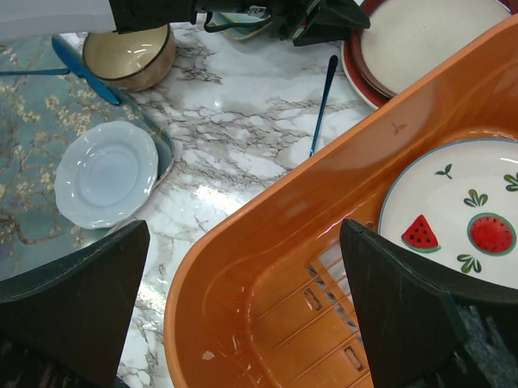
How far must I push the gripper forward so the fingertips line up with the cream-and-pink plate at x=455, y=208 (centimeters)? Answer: 11.0cm along the approach axis.
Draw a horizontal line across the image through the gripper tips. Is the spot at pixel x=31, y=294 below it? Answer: Yes.
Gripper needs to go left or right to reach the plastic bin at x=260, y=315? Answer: right
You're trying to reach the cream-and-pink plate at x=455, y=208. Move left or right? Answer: Right, I think.
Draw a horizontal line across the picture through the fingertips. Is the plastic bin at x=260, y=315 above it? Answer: No.
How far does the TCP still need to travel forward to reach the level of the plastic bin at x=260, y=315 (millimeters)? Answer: I'd say 37mm.
